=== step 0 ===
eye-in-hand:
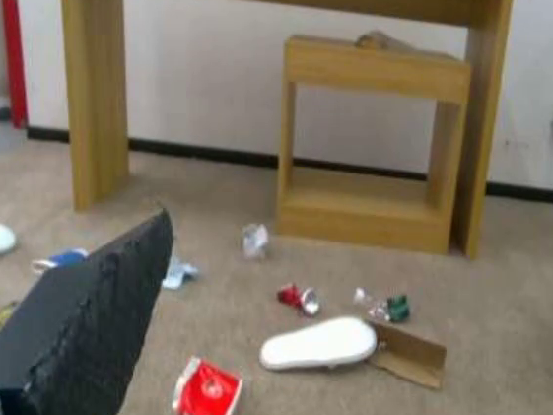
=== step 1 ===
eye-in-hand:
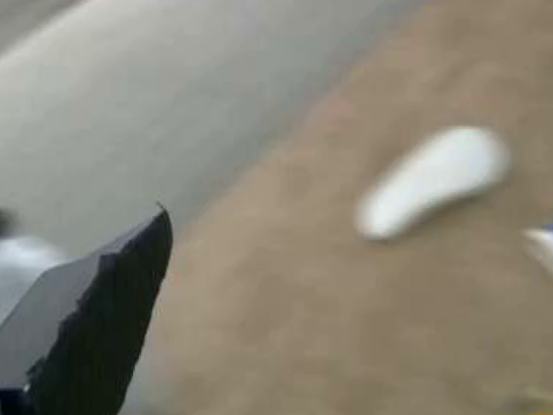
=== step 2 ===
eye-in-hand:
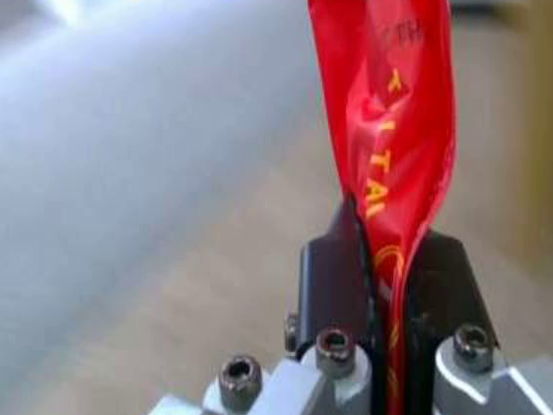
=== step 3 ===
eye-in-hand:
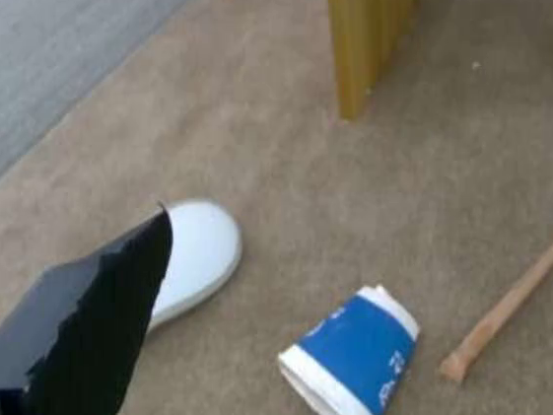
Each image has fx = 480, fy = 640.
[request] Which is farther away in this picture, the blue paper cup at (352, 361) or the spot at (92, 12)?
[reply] spot at (92, 12)
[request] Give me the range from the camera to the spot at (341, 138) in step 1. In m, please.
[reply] 1.02
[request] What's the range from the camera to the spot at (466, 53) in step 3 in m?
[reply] 0.77
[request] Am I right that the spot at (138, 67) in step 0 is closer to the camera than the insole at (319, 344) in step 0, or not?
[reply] no
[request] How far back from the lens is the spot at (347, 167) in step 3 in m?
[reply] 0.66
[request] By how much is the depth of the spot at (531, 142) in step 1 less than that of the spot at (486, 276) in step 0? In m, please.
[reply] 0.62
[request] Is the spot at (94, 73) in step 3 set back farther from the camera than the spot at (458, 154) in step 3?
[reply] yes
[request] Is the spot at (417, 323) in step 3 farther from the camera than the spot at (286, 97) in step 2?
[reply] no
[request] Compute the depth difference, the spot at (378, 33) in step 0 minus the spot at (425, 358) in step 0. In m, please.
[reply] 0.53
